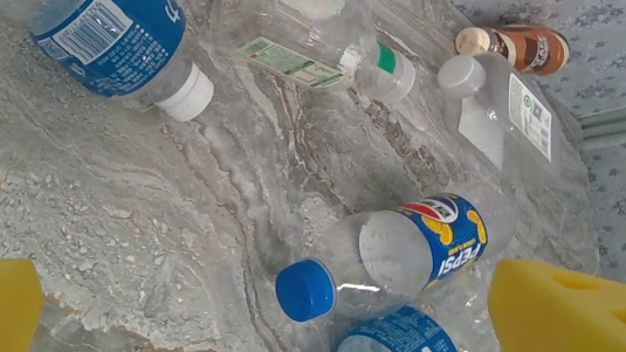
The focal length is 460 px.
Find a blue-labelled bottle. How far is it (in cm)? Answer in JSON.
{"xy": [380, 257], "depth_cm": 27.0}
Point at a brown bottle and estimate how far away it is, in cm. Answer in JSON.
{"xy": [536, 50], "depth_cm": 51.9}
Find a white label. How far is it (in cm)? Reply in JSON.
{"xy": [287, 62], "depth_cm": 29.5}
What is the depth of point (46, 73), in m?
0.231
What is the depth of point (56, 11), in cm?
18.7
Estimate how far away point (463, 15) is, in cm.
54.6
